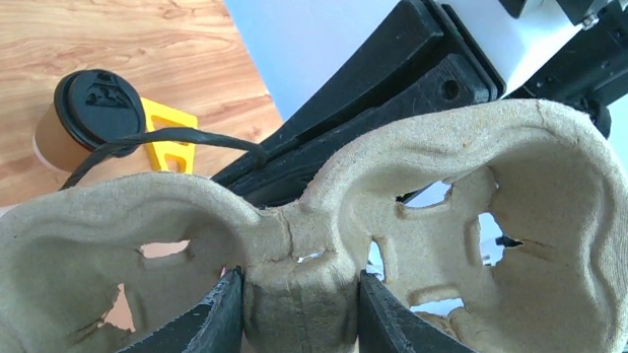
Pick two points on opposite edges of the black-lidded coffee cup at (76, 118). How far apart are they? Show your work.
Actual size ~ 11.4 cm
Endpoints: (34, 142), (133, 88)
Size in pixels = sqrt((133 - 34)**2 + (142 - 88)**2) = 113 px
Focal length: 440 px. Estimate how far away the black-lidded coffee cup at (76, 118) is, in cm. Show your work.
Distance from the camera = focal length * actual size / size in pixels = 440 * 11.4 / 113 = 44.4 cm
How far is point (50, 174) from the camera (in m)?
0.46
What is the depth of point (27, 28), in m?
0.49
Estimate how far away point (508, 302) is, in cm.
16.1
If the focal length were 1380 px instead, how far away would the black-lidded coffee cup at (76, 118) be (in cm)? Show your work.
Distance from the camera = focal length * actual size / size in pixels = 1380 * 11.4 / 113 = 139.2 cm
